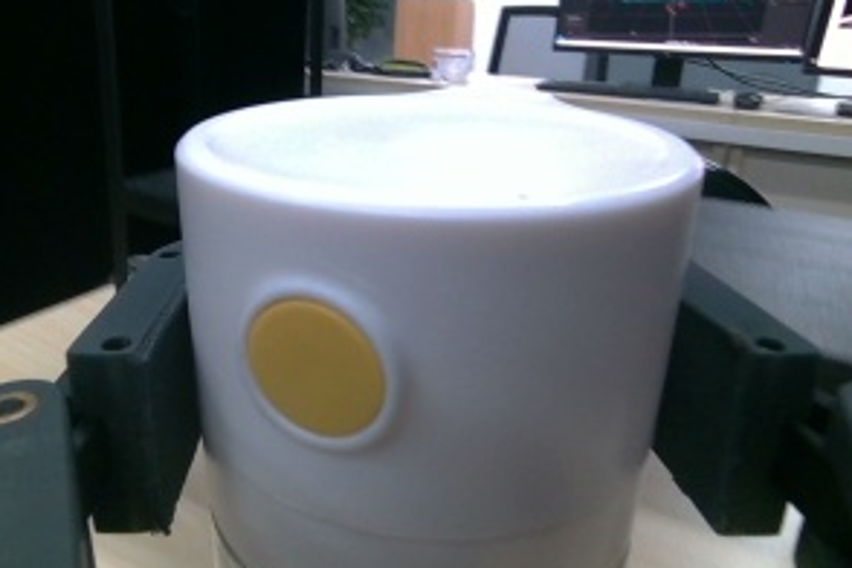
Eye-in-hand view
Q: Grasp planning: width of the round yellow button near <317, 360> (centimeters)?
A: 1.5cm
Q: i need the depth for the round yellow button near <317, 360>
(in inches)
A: 2.4in
